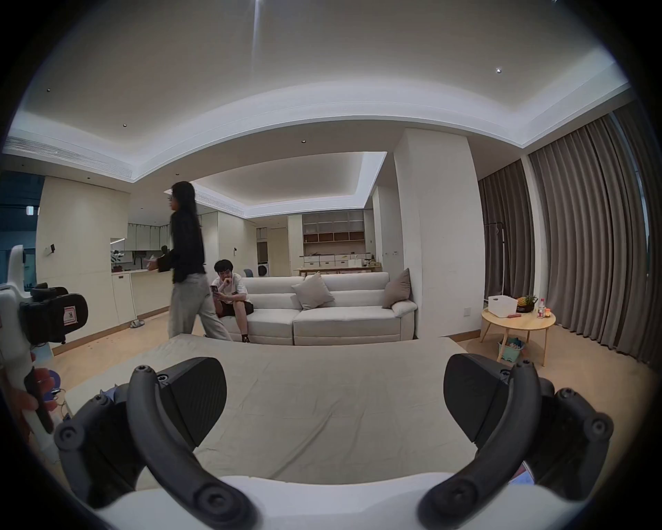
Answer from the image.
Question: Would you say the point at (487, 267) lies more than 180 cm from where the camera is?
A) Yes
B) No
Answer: A

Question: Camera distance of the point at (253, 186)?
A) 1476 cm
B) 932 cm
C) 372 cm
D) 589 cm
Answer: C

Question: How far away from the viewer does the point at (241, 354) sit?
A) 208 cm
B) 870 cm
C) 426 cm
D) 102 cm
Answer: D

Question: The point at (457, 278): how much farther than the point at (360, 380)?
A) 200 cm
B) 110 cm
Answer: B

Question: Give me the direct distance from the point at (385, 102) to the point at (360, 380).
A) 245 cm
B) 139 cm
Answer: A

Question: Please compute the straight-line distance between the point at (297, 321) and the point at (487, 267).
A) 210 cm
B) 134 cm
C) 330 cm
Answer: C

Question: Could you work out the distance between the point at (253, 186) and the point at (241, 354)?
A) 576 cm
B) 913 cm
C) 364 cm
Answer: C

